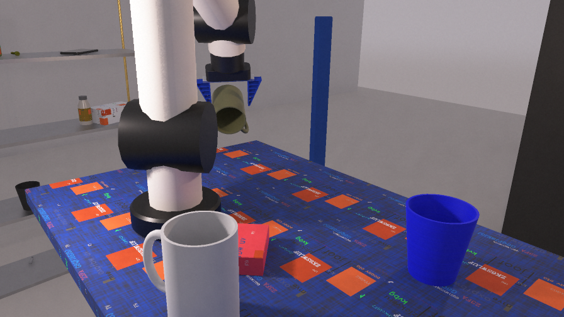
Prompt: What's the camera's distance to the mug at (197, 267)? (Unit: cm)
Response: 38.4

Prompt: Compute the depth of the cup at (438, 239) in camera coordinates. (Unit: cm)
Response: 48.2

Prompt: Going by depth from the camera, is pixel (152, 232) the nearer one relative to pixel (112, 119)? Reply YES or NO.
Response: YES

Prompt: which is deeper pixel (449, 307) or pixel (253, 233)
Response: pixel (253, 233)

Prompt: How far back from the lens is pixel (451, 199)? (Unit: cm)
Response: 53.9

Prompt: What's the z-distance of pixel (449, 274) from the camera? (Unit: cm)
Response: 50.4

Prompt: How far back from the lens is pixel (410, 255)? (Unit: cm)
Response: 52.2

